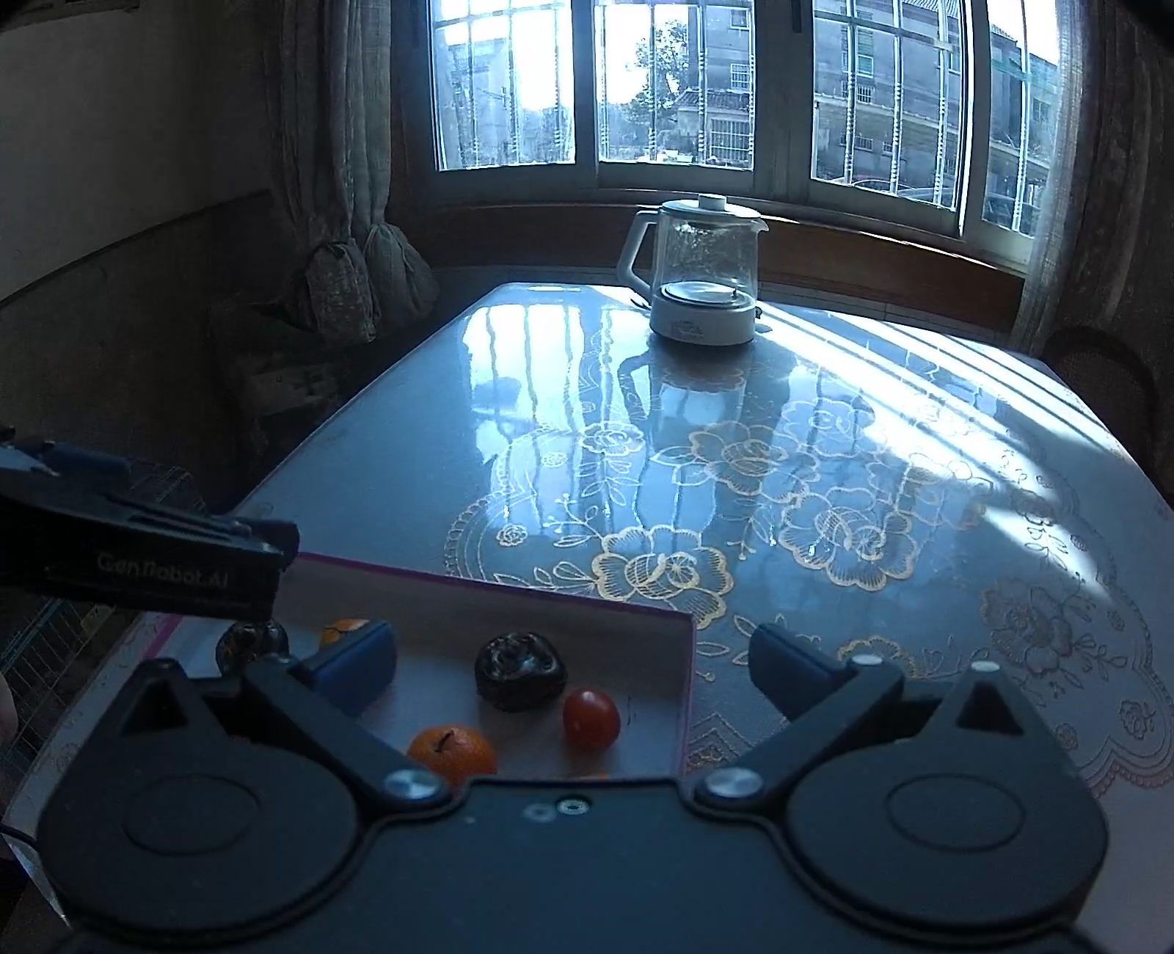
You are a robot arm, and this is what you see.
Find the depth of the dark fruit at <519, 671>. Use centimeters. Don't use digits. Answer: Twenty-five centimetres
Find the true width of the dark fruit at <519, 671>. Use centimeters. Don't use digits. Answer: Four centimetres
The cherry tomato at <588, 713> to the dark fruit at <519, 671>, how far, in centimeters? Don't use digits. Answer: Four centimetres
